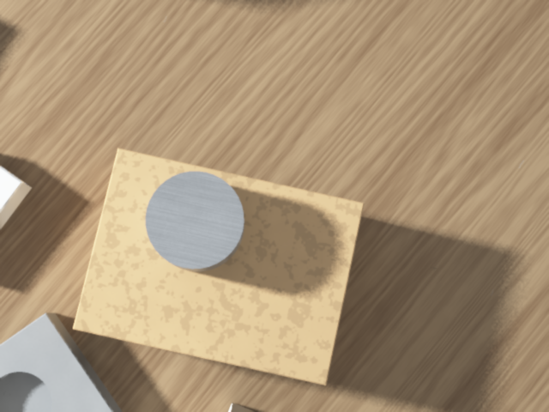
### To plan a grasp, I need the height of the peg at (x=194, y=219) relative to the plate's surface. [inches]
0.9 in

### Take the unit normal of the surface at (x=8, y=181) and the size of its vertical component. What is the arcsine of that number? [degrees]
89 deg

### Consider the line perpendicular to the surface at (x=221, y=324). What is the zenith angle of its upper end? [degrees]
0 deg

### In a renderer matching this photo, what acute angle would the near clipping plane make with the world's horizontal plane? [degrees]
7 deg

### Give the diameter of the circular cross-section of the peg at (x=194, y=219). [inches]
1.5 in

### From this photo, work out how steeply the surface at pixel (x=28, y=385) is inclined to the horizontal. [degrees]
0 deg

